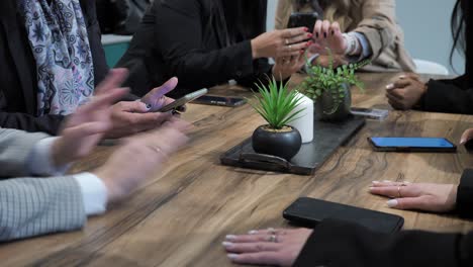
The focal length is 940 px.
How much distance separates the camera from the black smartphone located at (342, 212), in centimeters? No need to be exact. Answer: It's about 131 cm away.
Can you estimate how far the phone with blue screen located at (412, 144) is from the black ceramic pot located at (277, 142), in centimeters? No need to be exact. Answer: roughly 28 cm
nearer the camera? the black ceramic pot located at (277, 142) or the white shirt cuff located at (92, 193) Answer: Closer: the white shirt cuff
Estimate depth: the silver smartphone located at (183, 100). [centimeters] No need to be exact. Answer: About 161 cm.
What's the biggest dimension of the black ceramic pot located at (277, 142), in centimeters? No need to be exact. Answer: Roughly 8 cm.
